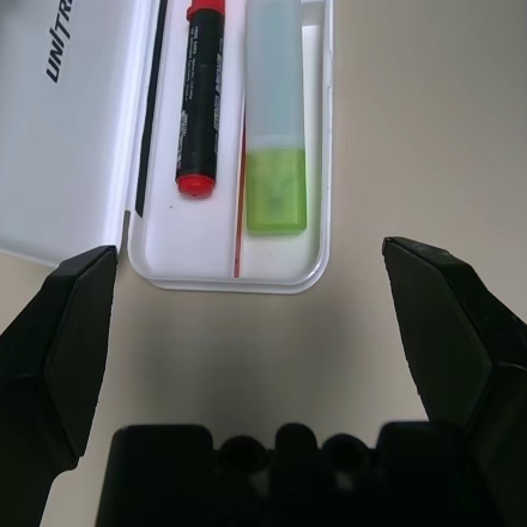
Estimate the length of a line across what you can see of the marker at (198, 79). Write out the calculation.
Actual span ≈ 1.7 cm
Edge pixels: (185, 79), (221, 81)
Apparent span = √((221 - 185)² + (81 - 79)²) = 36 px
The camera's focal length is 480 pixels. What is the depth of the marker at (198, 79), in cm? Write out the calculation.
Depth = focal length × actual span / apparent span = 480 × 1.7 / 36 = 22.7 cm
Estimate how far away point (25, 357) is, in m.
0.081
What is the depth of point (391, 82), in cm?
21.6
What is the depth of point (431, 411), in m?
0.096
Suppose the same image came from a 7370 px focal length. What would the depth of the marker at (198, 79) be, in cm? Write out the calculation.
Depth = focal length × actual span / apparent span = 7370 × 1.7 / 36 = 348.0 cm
